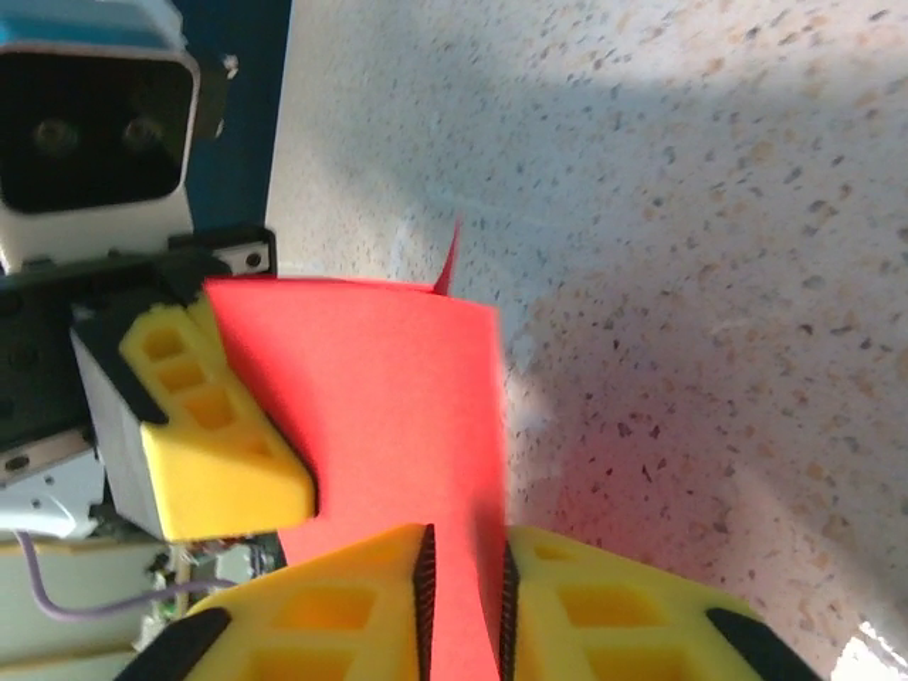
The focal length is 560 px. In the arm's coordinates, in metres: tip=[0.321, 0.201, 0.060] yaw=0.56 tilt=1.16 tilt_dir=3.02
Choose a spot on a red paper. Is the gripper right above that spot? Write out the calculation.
Red paper: at (376, 375)
Going straight down, the gripper lands at: (469, 551)
Gap right in the image: about -0.010 m
Gap up in the image: about 0.030 m
Image right, in the arm's axes = (cos(yaw), sin(yaw)) = (cos(0.56), sin(0.56)) = (0.847, 0.531)
Image up, in the arm's axes = (-sin(yaw), cos(yaw)) = (-0.531, 0.847)
Move = gap right * image right + gap up * image up = -0.010 * (0.847, 0.531) + 0.030 * (-0.531, 0.847) = (-0.024, 0.020) m
Target = tip + move = (0.321, 0.201) + (-0.024, 0.020) = (0.297, 0.221) m
Length of the move = sqrt((-0.024)^2 + 0.020^2) = 0.031 m
Lined up (within 0.02 m)? 0.031 >= 0.02, so no
